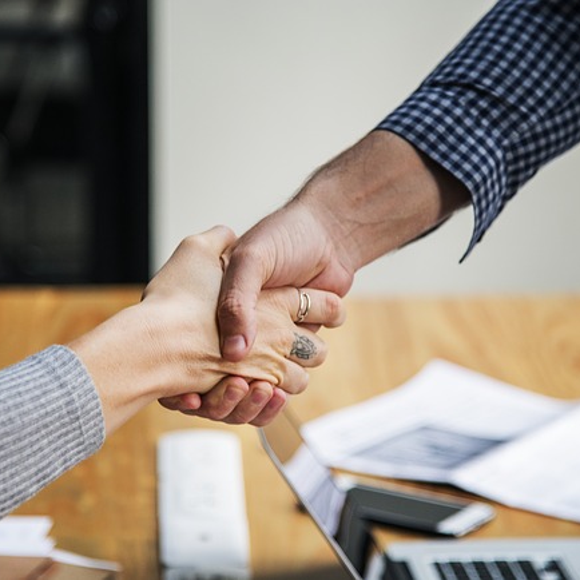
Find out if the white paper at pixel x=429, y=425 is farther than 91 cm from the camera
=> yes
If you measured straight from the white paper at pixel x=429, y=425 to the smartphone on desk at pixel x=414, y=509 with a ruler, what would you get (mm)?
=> 184 mm
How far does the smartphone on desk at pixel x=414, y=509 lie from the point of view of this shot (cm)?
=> 168.6 cm
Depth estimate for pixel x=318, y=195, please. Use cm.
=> 176.3 cm
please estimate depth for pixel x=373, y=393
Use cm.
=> 193.4 cm
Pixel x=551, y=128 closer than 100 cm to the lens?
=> no
